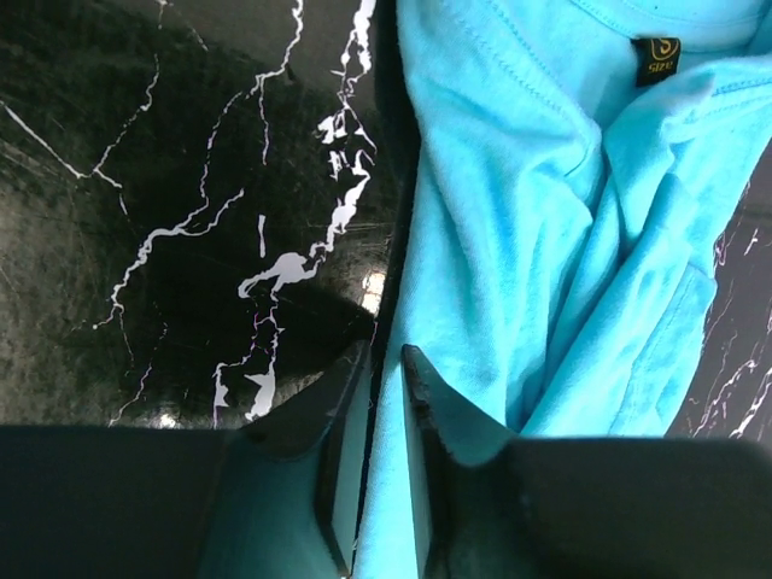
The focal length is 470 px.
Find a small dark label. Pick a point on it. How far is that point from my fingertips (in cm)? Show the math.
Where the fingertips would meet: pixel (381, 355), depth ≈ 14.9 cm
Small dark label: pixel (656, 59), depth ≈ 16.7 cm
Forward = object depth − fingertip depth = 16.7 − 14.9 = 1.8 cm
Right of the fingertips ≈ 9.8 cm
Down from the fingertips ≈ -10.3 cm
Straight-line distance = √(forward² + right² + down²) = √(1.8² + 9.8² + (-10.3)²) = 14.3 cm
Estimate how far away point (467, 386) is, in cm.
16.5
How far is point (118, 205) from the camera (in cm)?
10.7
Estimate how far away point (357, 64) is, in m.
0.12
